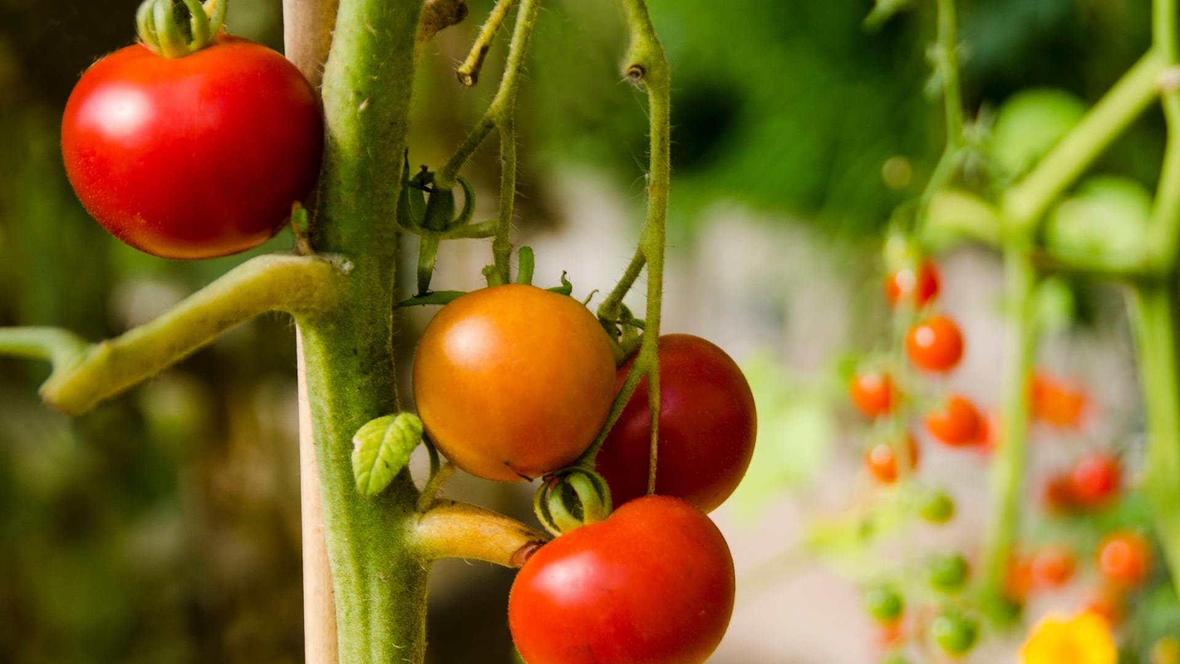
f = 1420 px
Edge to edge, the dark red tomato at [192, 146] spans 6 cm.
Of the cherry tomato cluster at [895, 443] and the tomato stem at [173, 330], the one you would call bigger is the cherry tomato cluster.
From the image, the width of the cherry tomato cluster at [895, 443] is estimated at 6 cm.
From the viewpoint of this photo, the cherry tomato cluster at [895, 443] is 67 cm away.
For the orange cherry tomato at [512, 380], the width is 5 cm.
